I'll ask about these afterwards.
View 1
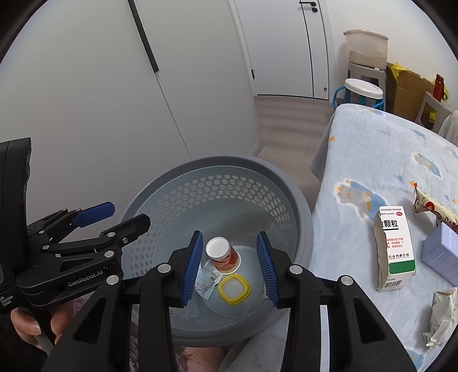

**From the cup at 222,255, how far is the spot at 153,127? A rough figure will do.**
15 inches

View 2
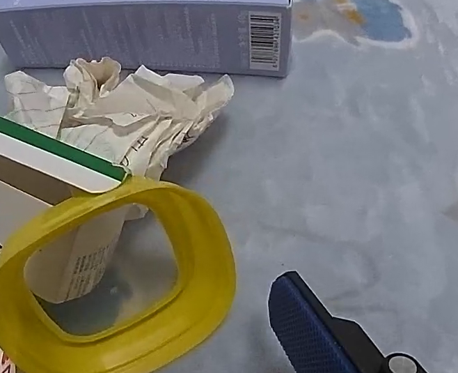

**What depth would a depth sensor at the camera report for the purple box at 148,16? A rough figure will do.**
7 inches

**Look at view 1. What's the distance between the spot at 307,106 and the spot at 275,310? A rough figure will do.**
66 inches

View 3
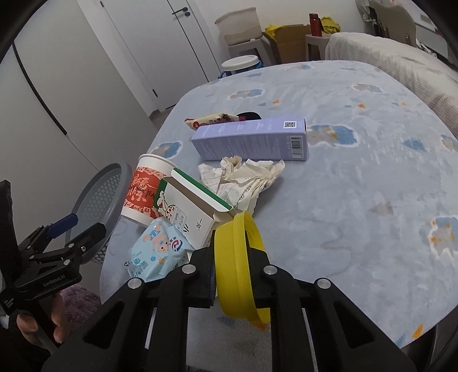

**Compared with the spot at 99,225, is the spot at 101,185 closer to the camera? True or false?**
False

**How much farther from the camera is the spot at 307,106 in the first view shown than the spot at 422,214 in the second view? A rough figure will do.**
47 inches

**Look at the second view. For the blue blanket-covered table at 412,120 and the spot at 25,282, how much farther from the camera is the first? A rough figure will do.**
3 inches

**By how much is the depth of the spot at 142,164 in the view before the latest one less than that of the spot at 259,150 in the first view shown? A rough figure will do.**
35 inches

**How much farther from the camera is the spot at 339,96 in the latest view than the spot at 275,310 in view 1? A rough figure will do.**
6 inches

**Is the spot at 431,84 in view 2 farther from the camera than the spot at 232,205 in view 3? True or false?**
True

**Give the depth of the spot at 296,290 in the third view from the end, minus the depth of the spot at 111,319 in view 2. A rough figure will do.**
-3 inches

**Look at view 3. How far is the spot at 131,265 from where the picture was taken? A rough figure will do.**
6 inches

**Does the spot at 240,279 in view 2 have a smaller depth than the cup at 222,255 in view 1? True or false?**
True

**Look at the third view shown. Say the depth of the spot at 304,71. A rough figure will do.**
15 inches

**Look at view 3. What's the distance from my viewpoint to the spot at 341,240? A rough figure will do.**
5 inches

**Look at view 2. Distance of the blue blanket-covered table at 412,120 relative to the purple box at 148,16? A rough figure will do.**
5 inches

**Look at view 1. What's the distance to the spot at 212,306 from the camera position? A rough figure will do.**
14 inches

